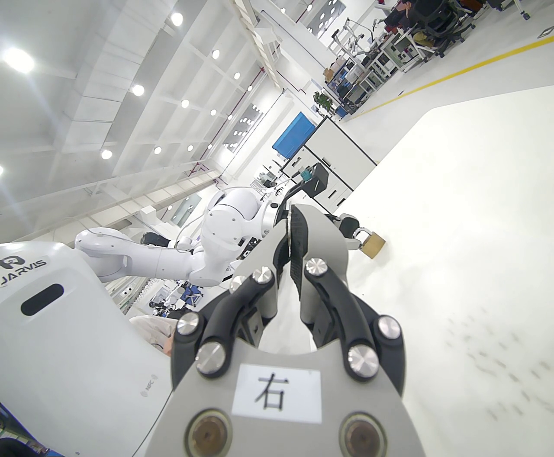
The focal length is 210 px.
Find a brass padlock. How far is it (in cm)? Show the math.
Pixel: (374, 242)
Edge pixels: (360, 250), (373, 232)
Span in pixels = √((373 - 360)² + (250 - 232)²) = 22 px
Actual span ≈ 4.1 cm
Depth = focal length × actual span / span in pixels = 210 × 4.1 / 22 = 39.1 cm
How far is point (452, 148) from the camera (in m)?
0.39
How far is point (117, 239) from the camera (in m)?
0.52
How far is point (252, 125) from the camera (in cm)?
615.7
